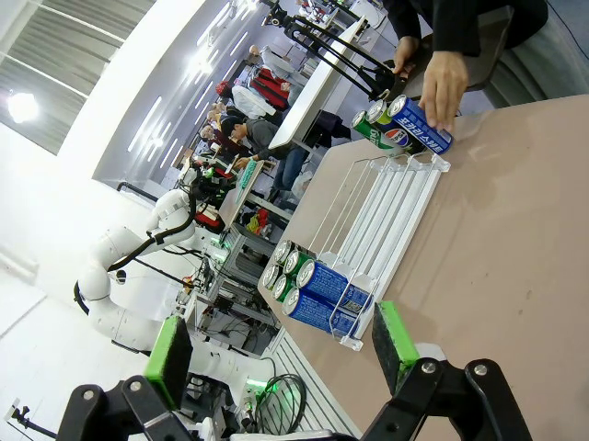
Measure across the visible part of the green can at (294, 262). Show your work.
Actual span: about 5.3 cm
Opposite edges: (284, 272), (304, 253)
Span in pixels = sqrt((304 - 284)^2 + (272 - 253)^2) = 28 px
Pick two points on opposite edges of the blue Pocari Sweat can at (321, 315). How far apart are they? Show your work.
Actual span: about 13.5 cm
Opposite edges: (285, 297), (353, 331)
Span in pixels = sqrt((353 - 285)^2 + (331 - 297)^2) = 76 px
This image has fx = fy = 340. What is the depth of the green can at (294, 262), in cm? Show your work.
Depth = focal length * actual span / span in pixels = 340 * 5.3 / 28 = 64.4 cm
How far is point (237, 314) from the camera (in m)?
3.146
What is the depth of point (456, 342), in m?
0.388
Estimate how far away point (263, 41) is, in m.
4.990
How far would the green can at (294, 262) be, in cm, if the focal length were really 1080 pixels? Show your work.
Depth = focal length * actual span / span in pixels = 1080 * 5.3 / 28 = 204.4 cm
